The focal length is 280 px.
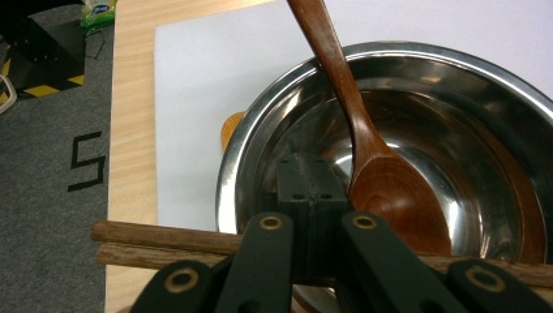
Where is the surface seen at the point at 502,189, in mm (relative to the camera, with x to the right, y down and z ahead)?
(96, 14, 119)

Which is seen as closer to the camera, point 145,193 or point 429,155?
point 429,155

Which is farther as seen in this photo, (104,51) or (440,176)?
(104,51)

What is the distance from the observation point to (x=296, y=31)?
0.20m

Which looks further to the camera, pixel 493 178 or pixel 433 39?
pixel 433 39

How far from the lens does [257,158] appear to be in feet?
0.40

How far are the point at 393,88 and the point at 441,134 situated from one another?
0.03 meters

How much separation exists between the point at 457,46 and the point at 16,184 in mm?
1240

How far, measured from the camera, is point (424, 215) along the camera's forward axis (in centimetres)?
12.5

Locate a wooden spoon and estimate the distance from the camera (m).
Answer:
(364, 150), 0.120 m

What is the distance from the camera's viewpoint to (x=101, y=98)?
1041 millimetres

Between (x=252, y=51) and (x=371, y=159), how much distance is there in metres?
0.12

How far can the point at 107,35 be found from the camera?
1168mm

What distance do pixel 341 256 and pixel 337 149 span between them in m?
0.07

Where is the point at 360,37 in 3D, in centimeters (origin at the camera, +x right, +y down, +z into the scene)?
(5.8, -8.2, 19.2)

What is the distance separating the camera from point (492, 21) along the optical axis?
0.19m

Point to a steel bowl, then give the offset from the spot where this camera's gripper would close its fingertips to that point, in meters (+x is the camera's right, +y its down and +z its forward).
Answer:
(457, 123), offset (0.073, -0.023, 0.014)

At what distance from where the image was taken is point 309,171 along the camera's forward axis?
0.10 meters

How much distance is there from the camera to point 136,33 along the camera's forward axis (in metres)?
0.24
